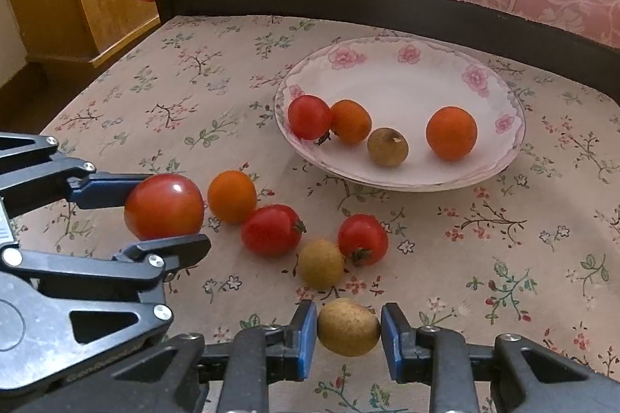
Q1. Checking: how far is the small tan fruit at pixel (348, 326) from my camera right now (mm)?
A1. Roughly 138 mm from the viewpoint.

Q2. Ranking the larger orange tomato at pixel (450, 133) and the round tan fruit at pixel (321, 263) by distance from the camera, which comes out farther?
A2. The larger orange tomato is further away.

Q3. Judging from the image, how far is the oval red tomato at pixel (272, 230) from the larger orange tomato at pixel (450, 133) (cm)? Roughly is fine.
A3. Just about 13 cm.

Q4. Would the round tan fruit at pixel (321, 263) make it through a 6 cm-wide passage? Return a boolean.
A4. true

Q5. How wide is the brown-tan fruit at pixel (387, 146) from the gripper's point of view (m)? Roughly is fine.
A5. About 0.03 m.

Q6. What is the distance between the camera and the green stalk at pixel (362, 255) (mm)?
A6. I'd estimate 197 mm.

